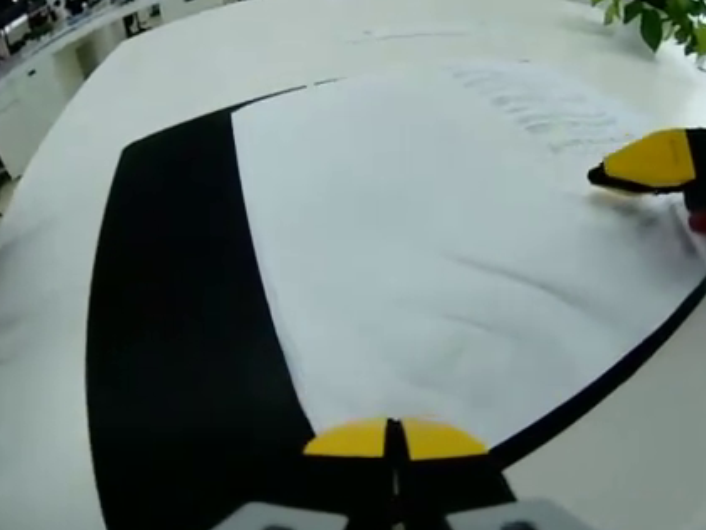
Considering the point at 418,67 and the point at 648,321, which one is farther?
the point at 418,67

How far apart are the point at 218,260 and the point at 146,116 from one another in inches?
9.68

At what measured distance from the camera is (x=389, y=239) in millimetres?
173

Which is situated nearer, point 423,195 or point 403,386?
point 403,386

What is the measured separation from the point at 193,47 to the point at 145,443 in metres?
0.563

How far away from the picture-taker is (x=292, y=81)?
12.14 inches

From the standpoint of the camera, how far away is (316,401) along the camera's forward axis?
0.420 feet

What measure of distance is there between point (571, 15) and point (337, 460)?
1098mm

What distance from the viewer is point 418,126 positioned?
0.233m

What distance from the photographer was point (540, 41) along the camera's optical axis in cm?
42.0

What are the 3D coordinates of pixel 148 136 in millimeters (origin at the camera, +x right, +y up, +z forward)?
(-192, 115, 271)

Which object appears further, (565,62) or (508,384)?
(565,62)

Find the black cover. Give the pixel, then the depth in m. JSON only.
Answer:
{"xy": [178, 359], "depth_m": 0.143}

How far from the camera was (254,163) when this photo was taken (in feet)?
0.735

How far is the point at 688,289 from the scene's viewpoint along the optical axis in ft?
0.431

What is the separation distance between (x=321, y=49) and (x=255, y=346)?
0.367 m

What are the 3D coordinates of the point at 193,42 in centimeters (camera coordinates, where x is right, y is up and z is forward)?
(-28.5, 37.3, 47.3)

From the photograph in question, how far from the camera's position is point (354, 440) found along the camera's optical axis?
0.092m
